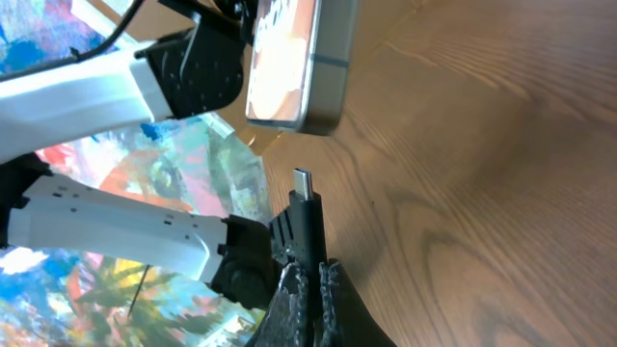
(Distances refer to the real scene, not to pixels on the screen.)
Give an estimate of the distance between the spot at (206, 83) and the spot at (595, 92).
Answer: Around 16 inches
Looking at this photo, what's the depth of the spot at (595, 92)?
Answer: Around 14 inches
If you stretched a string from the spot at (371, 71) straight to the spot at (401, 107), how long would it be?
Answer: Around 8 inches
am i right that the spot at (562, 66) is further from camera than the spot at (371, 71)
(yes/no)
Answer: No
